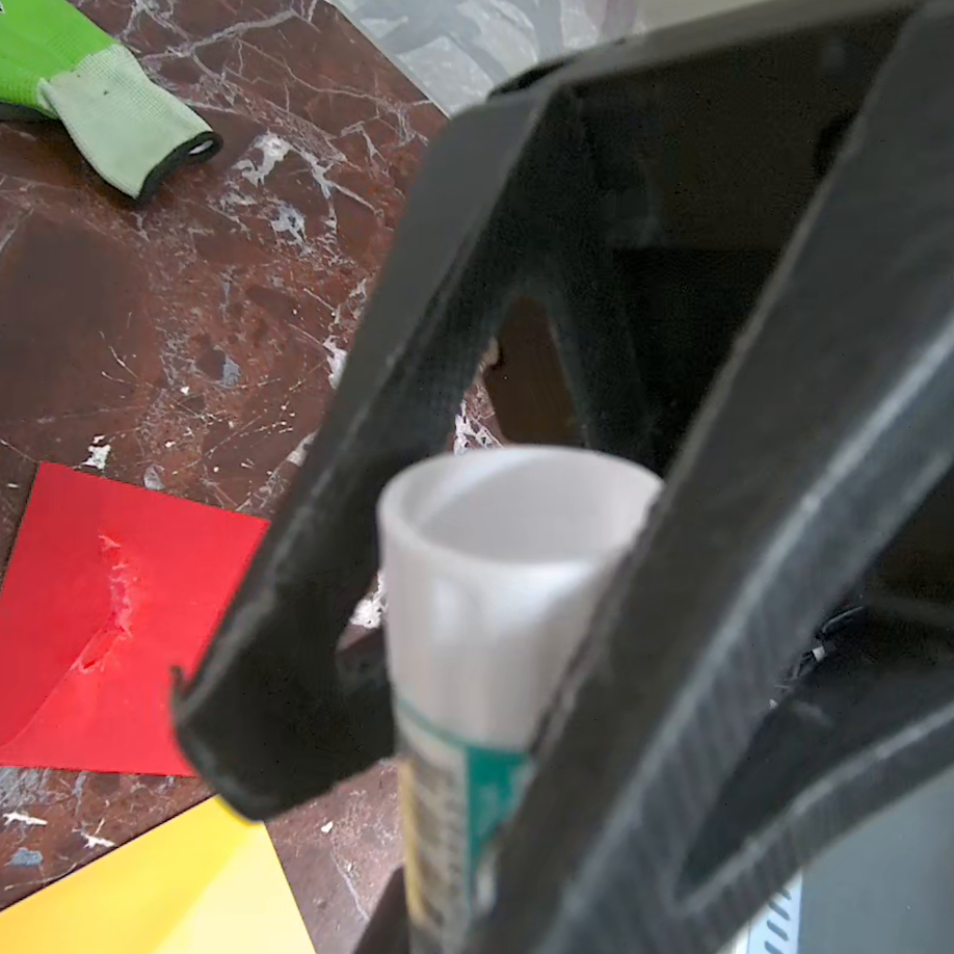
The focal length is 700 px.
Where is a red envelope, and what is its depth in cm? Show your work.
Position in the image: (131, 561)
Opposite edges: (68, 768), (151, 492)
Span in pixels = sqrt((151 - 68)^2 + (768 - 492)^2) = 288 px
Actual span ≈ 10.7 cm
Distance = focal length * actual span / span in pixels = 700 * 10.7 / 288 = 26.0 cm
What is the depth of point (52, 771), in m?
0.246
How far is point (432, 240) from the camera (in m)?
0.081
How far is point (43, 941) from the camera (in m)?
0.225
